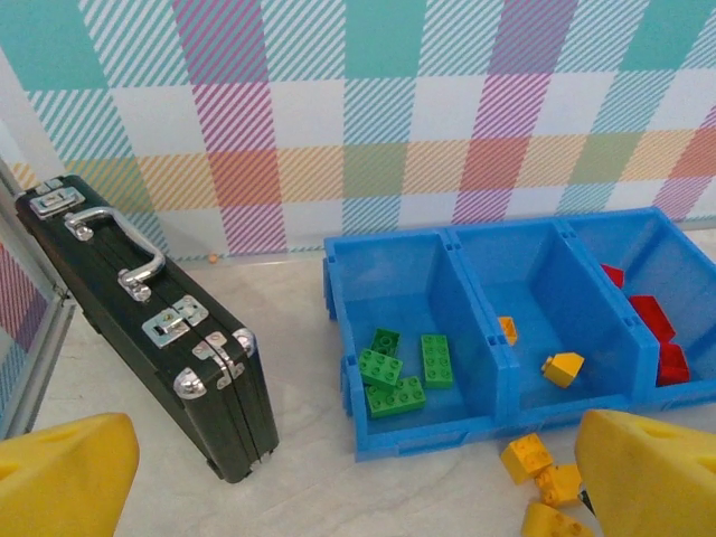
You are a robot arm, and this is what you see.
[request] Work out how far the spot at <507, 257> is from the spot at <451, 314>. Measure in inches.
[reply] About 5.3 in.
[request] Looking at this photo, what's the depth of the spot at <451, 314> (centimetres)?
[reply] About 52.2 cm.
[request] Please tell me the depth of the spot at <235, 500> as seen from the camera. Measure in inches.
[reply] About 17.0 in.
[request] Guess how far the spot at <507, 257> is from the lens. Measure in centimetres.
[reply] About 59.3 cm.
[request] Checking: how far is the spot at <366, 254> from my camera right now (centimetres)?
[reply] About 54.5 cm.
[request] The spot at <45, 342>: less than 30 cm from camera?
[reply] No.
